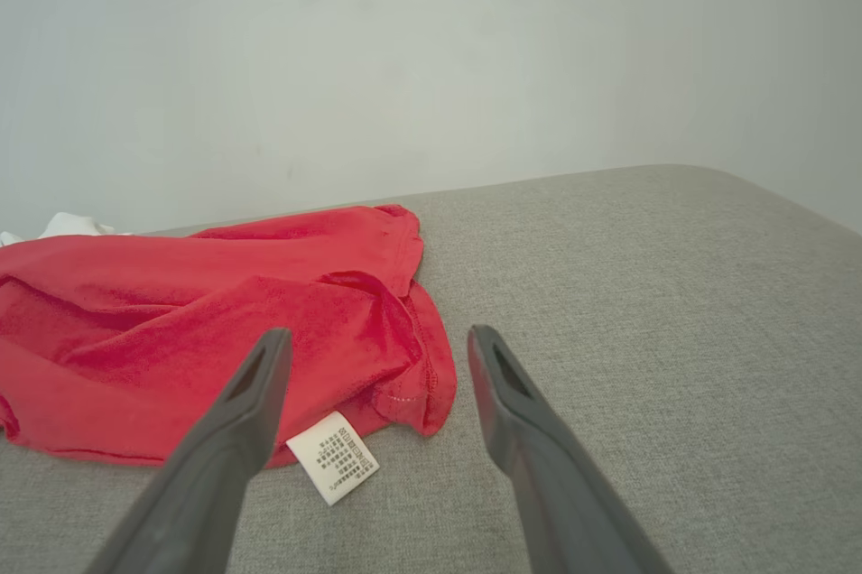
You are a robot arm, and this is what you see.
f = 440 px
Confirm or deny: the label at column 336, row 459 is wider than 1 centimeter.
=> Yes.
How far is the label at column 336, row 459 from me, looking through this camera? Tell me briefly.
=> Somewhere near 18.6 centimeters.
